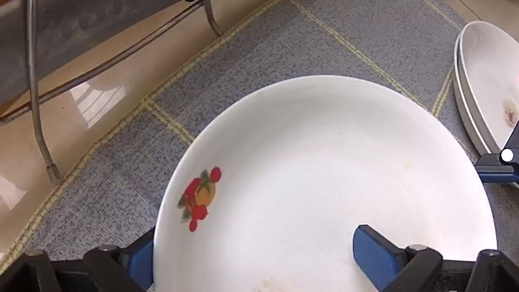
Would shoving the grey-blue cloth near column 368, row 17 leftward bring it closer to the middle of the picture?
yes
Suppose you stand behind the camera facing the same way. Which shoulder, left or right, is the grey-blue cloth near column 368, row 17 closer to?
right
